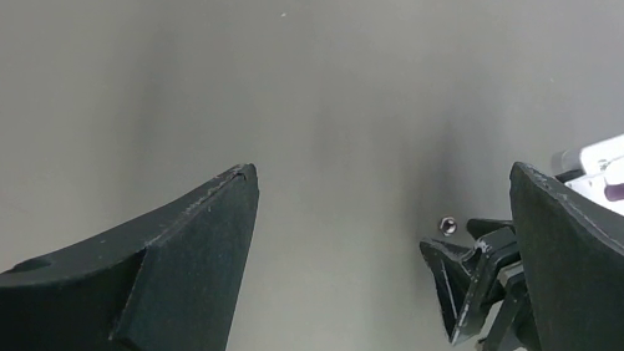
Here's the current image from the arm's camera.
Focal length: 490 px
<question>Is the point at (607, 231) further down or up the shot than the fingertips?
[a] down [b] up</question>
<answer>[a] down</answer>
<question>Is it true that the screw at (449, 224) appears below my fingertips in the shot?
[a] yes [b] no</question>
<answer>[a] yes</answer>
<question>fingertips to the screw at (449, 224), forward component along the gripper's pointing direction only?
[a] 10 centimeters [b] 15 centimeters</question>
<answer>[a] 10 centimeters</answer>
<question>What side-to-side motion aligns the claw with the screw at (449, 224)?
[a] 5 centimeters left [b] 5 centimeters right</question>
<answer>[b] 5 centimeters right</answer>
